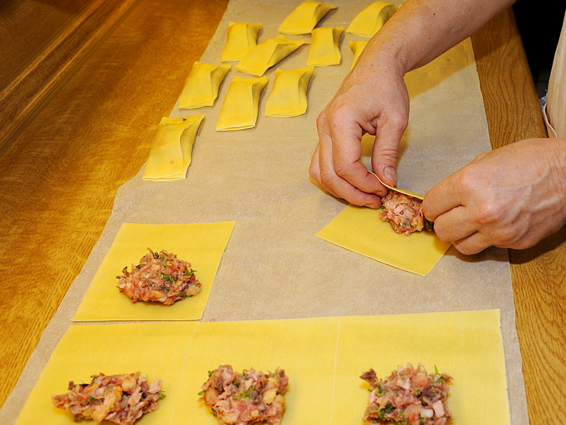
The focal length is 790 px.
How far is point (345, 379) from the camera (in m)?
0.53
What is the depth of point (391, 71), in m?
0.64
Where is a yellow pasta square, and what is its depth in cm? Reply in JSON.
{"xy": [132, 252], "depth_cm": 64.3}
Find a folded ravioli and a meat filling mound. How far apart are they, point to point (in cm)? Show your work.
Folded ravioli: at (267, 54), depth ≈ 85.1 cm
Meat filling mound: at (112, 398), depth ≈ 52.4 cm
Offset in the image plane ≈ 31.2 cm
Depth offset = 85.1 - 52.4 = 32.7 cm
Distance = √(offset in the image plane² + depth offset²) = √(31.2² + 32.7²) = 45.2 cm
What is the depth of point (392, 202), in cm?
62.9
